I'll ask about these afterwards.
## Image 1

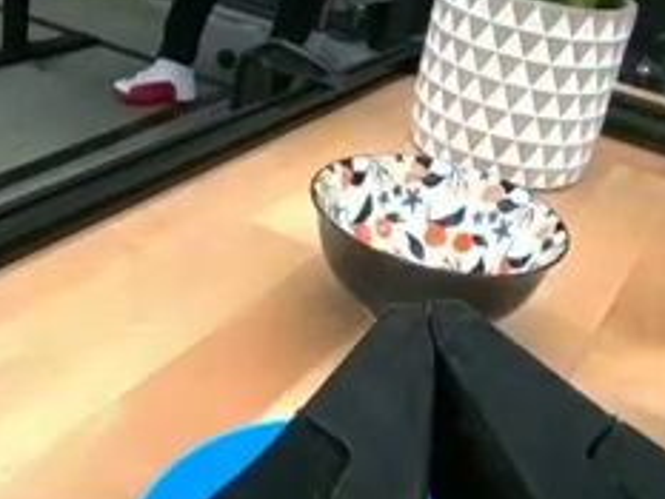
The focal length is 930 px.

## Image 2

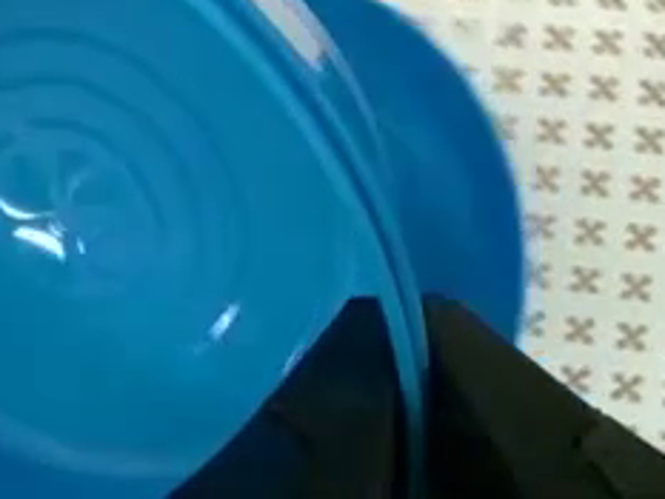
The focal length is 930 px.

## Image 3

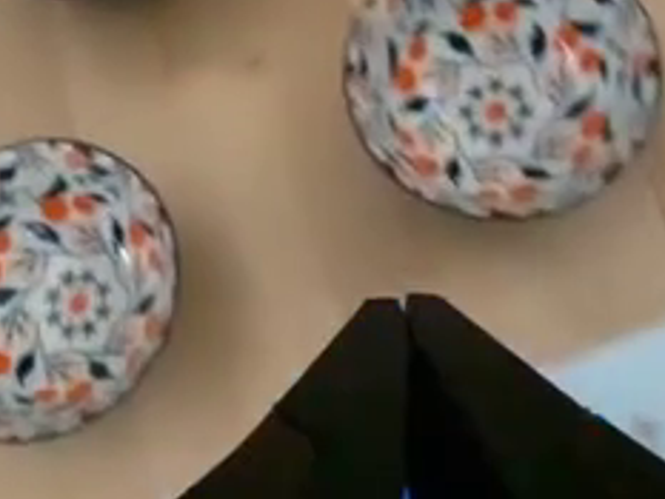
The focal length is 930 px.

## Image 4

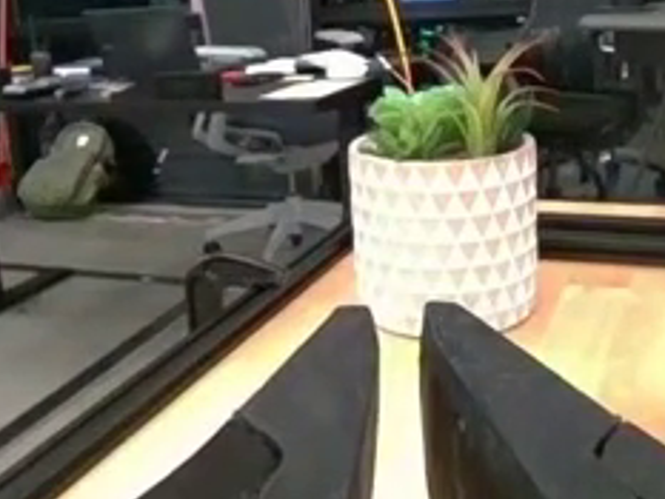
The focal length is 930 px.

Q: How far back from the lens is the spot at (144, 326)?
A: ~2.701 m
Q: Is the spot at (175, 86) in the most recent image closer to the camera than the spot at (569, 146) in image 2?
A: No
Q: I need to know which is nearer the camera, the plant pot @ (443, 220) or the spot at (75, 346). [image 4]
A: The plant pot @ (443, 220)
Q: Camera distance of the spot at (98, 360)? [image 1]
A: ~0.387 m
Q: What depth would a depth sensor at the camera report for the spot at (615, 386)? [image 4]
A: ~0.563 m
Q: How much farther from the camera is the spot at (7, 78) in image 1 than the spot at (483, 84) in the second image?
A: 2.425 m
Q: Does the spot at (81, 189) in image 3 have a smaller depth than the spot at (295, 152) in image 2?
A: No
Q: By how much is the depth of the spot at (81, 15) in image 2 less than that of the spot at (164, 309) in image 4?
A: 2.705 m
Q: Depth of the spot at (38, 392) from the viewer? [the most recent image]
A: ~2.348 m
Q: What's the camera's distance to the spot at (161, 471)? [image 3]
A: ~0.398 m
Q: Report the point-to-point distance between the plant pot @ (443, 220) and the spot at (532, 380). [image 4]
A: ~0.530 m
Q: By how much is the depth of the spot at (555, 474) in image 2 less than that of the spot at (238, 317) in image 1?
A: 0.364 m
